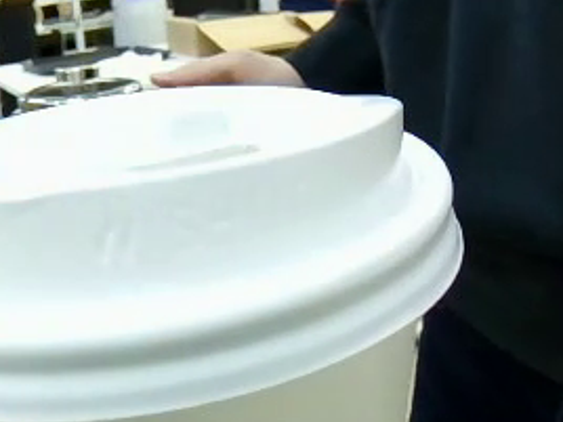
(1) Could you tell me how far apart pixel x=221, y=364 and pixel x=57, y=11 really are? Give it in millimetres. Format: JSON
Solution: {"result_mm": 5328}
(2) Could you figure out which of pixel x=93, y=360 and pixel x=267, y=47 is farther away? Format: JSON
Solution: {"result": "pixel x=267, y=47"}
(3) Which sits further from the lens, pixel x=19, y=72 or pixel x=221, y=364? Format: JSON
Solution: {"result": "pixel x=19, y=72"}
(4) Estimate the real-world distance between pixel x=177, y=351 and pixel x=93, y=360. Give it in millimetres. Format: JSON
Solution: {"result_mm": 7}
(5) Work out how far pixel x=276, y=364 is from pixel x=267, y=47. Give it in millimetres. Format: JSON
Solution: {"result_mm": 1663}
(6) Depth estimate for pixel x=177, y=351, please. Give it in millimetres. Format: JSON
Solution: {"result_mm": 66}
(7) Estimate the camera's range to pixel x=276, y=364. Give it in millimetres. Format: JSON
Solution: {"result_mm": 69}
